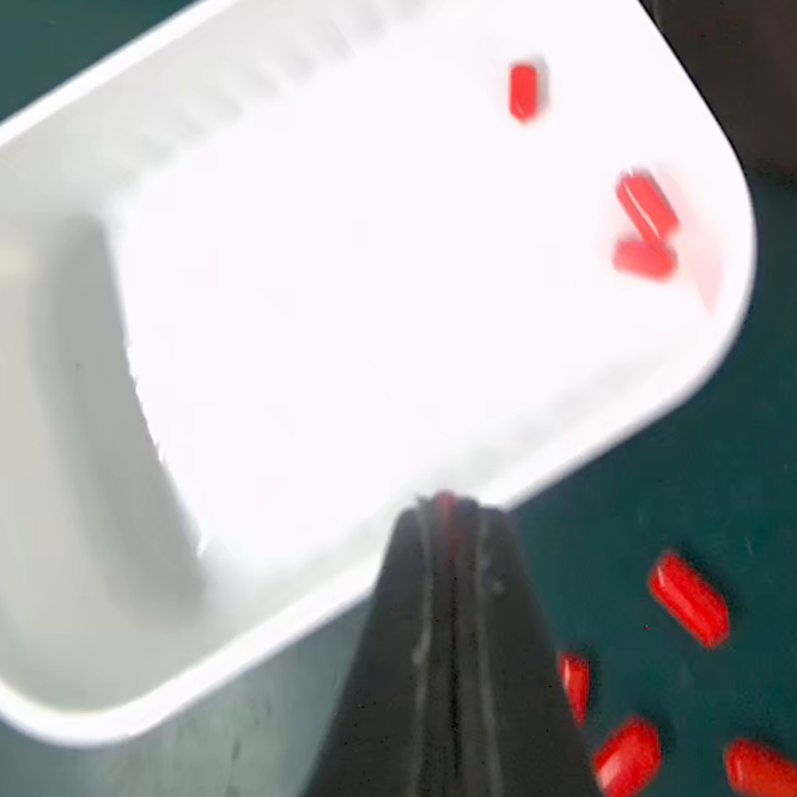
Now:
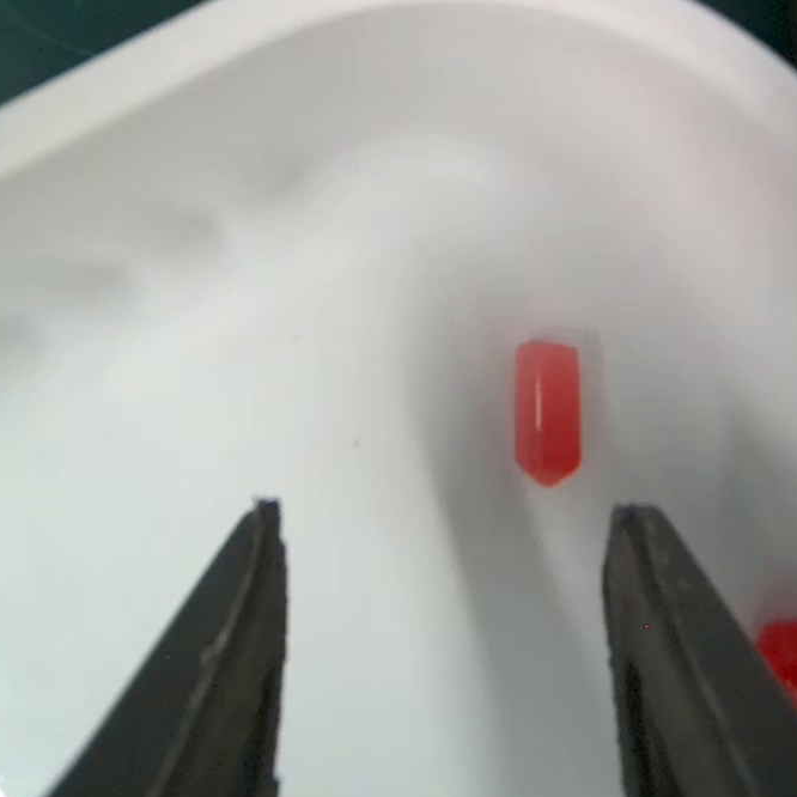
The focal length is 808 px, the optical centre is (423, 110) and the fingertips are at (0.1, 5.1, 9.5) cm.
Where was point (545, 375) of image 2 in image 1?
[521, 76]
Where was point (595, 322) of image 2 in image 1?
[543, 54]
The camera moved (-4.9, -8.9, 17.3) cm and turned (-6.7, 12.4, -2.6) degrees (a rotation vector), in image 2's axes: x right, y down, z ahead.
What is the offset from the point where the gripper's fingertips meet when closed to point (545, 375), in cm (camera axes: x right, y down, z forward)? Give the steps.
In image 1: (521, 76)
Lens distortion: small
Corrected for the turn = (521, 76) rotated by (6.7, -12.4, 2.6) degrees = (349, -19)
Disparity in y = -19 − 375 = -394 px
Pixels from centre = -19 − 110 = -129 px
Depth = (focal length × move down − pixels from centre × move ahead) ÷ disparity = (808 × (-8.9) − (-129) × 17.3) ÷ (-394) = (-7191.2 − (-2231.7)) ÷ (-394) = -4959.5 ÷ (-394) = 12.6 cm
Right of the camera ≈ 1.9 cm
Down from the camera ≈ 3.9 cm
From the fingertips = (right, down, depth) − fingertips = (1.9, 3.9, 12.6) − (0.1, 5.1, 9.5) = (1.8, -1.2, 3.1) cm
If I closed now, would that point be between the fingertips? no
